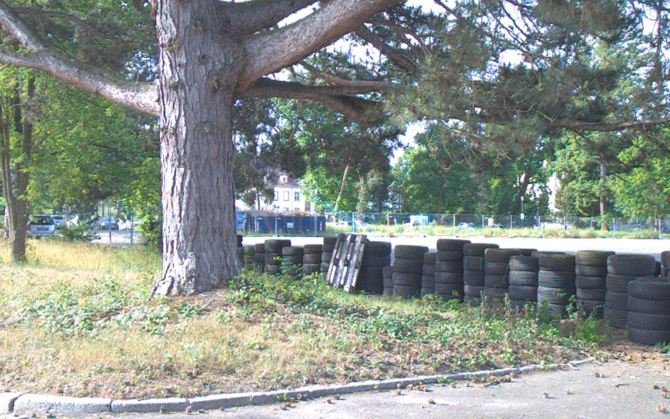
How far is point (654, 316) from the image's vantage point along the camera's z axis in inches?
424

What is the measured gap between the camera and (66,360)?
7851 millimetres

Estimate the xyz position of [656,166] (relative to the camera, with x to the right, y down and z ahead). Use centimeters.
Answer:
(458, -59, 1259)

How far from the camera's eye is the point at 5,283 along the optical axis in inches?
631

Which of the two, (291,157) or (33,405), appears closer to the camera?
(33,405)

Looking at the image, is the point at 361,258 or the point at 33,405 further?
the point at 361,258

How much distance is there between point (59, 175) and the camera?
79.7 ft

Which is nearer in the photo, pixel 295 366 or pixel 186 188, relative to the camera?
pixel 295 366

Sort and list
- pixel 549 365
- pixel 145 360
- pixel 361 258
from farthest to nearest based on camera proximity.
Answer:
pixel 361 258, pixel 549 365, pixel 145 360

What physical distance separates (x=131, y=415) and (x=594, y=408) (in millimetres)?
3717

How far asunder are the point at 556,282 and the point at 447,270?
2593 mm

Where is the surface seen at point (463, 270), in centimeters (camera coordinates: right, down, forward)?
(228, 103, 1560)

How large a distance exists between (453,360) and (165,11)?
5510mm

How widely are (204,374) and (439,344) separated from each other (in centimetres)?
264

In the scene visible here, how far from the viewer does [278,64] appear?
11.0m

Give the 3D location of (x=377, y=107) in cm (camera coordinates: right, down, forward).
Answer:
(59, -135, 1225)

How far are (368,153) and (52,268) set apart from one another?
808cm

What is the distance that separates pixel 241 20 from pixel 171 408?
6.52 meters

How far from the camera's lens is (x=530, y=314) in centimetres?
1193

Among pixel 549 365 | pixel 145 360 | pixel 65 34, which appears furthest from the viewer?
pixel 65 34

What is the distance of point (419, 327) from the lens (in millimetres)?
10369

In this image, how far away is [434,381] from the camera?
26.7ft

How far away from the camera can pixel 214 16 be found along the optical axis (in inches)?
435
